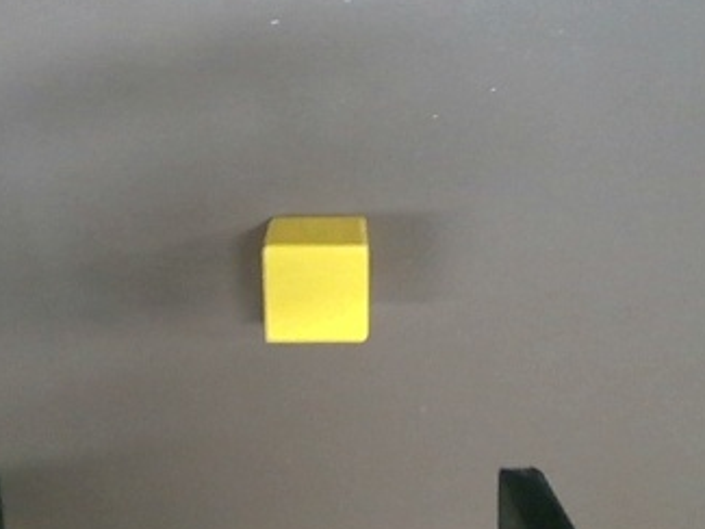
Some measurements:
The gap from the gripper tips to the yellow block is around 24.1 centimetres.
